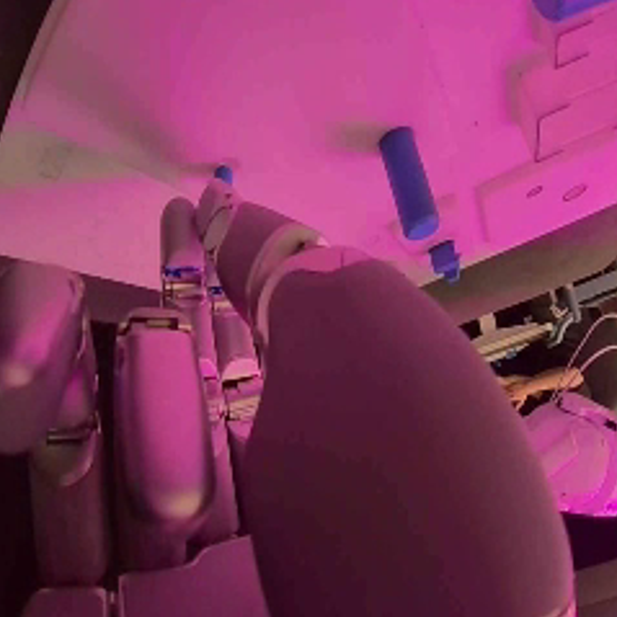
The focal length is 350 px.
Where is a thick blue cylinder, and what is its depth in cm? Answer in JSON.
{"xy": [414, 200], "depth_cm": 12.8}
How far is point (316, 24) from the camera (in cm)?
9.7
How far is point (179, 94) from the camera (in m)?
0.108
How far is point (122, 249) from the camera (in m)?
0.190
